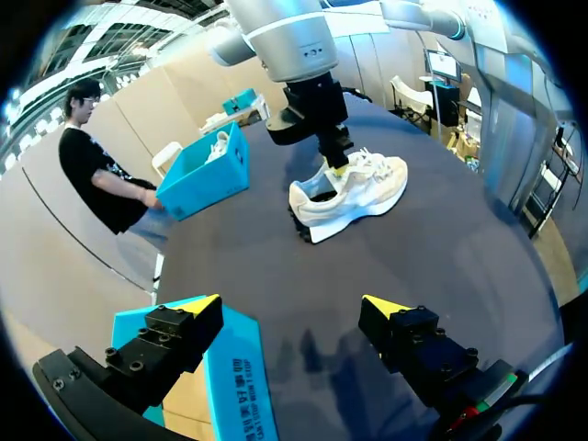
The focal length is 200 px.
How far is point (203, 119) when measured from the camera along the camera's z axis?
223.2 cm

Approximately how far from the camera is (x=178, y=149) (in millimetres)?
2055

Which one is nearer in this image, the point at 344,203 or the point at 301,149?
the point at 344,203

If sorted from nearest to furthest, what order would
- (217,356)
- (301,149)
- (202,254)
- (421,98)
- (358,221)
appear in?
(217,356)
(358,221)
(202,254)
(301,149)
(421,98)

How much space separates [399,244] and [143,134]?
281.4cm

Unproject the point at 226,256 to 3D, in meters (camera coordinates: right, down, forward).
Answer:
(-0.159, 0.076, 0.449)

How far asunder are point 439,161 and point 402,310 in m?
0.537

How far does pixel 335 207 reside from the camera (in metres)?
0.338

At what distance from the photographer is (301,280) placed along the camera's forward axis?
1.151 ft

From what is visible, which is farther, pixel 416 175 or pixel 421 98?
pixel 421 98

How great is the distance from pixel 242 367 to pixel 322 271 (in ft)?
0.714

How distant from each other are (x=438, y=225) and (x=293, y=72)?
1.218ft

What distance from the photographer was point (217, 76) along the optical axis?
70.74 inches

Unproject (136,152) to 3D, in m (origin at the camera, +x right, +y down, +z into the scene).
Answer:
(-1.884, -0.877, 1.670)

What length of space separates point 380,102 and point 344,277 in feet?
8.198

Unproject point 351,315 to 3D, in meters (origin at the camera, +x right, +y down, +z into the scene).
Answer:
(0.096, 0.146, 0.281)

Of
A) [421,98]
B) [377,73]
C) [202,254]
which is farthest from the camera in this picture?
[377,73]

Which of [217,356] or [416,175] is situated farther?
[416,175]

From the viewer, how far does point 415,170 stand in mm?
420

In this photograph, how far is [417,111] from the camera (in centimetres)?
142.1

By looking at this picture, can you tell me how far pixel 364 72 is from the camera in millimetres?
1639

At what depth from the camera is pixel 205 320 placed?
0.085 meters

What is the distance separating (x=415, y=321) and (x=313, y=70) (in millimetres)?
238
